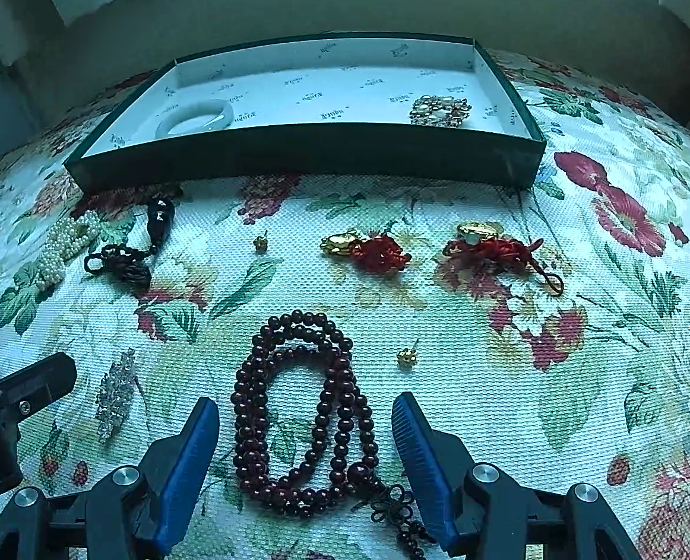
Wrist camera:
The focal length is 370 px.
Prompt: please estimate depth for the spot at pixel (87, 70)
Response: 0.520 metres

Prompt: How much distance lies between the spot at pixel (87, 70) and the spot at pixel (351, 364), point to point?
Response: 0.802 metres

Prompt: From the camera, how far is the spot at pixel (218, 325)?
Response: 0.155 metres

